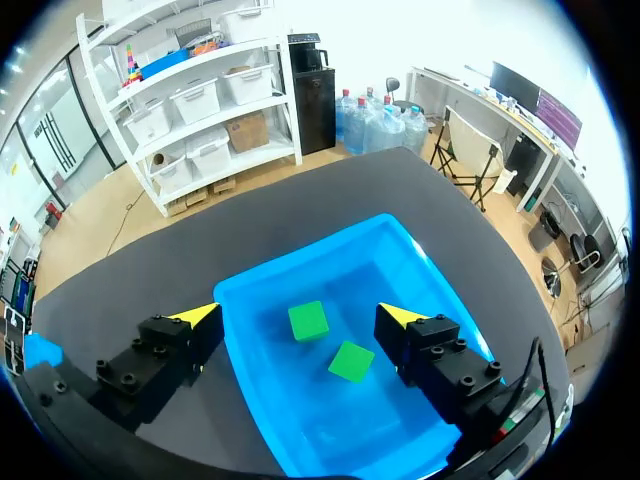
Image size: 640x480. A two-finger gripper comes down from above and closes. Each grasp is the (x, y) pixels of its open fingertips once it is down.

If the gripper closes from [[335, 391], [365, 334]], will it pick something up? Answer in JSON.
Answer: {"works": true}

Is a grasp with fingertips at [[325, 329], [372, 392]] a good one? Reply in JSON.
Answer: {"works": false, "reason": "blocked"}

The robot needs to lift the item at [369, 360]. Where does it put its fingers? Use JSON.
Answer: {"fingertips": [[324, 350], [373, 372]]}

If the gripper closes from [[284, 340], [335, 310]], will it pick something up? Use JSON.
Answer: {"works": true}

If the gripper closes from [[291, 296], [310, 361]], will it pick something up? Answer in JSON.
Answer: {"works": false, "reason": "blocked"}

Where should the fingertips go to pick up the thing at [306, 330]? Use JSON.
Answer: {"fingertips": [[283, 331], [336, 317]]}

